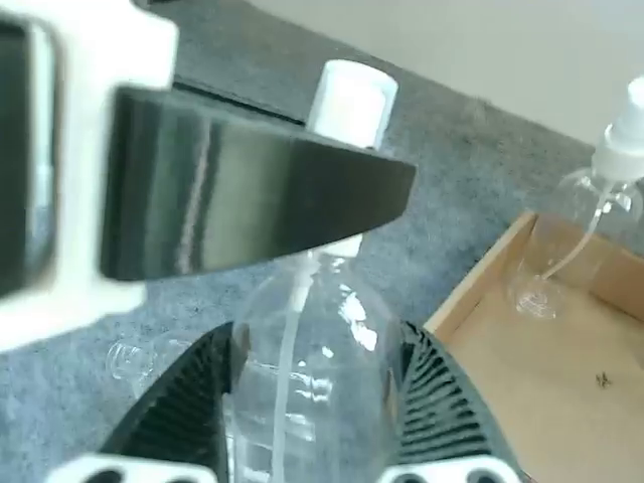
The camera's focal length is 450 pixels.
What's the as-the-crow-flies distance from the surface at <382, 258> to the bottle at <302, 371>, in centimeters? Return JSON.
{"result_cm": 21.3}
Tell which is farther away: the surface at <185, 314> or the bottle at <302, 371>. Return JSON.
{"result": "surface at <185, 314>"}
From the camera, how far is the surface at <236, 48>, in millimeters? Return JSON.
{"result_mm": 545}
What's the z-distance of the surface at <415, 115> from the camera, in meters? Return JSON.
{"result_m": 0.452}
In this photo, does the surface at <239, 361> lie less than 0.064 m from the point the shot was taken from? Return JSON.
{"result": false}
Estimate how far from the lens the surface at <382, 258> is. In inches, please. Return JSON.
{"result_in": 12.3}
